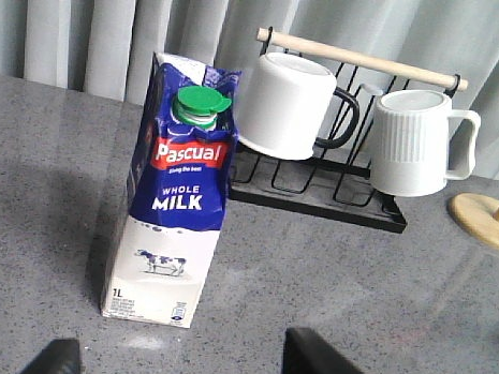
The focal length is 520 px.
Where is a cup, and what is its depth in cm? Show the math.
Position in the image: (412, 117)
Edges: (422, 195), (429, 90)
Size in pixels = √((429 - 422)² + (195 - 90)²) = 105 px
Actual size ≈ 11.4 cm
Distance = focal length · actual size / size in pixels = 520 · 11.4 / 105 = 56.5 cm
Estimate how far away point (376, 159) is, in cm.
61.0
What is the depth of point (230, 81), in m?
0.360
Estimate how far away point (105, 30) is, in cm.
68.4
